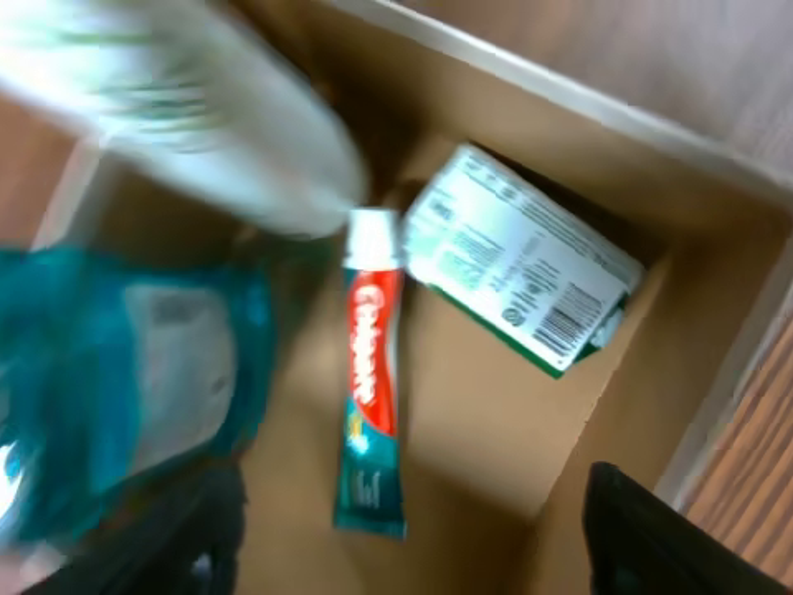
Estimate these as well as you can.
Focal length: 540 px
<question>Which way would a fan aimed from the white-green packet seen at <524, 271> at the red-and-teal toothpaste tube push the air, right or left as seen by the camera?</question>
<answer>left</answer>
<question>If the white-green packet seen at <524, 271> and the red-and-teal toothpaste tube traded places, would the red-and-teal toothpaste tube end up to the left or right of the white-green packet seen at <524, 271>?</question>
<answer>right</answer>
